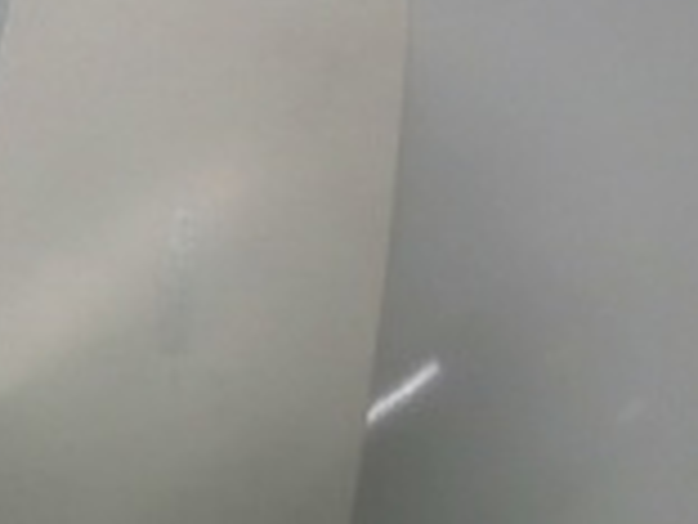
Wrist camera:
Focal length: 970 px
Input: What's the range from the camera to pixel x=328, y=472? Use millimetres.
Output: 140mm
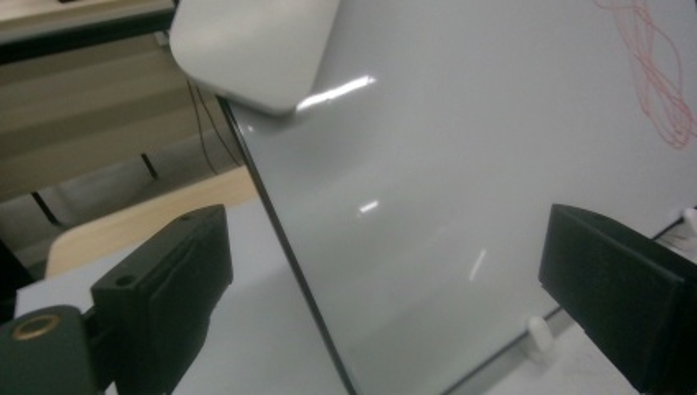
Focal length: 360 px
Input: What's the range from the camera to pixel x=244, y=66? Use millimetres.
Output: 150mm
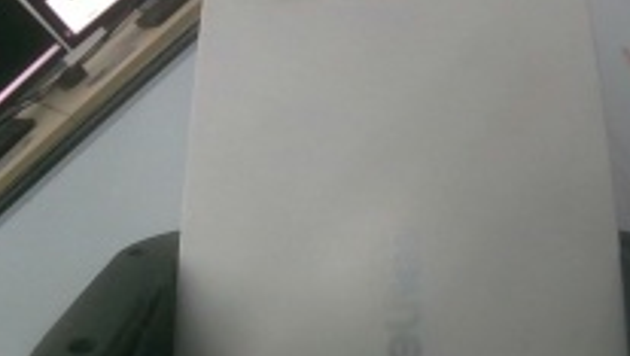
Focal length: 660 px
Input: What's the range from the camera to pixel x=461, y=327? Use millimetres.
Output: 82mm
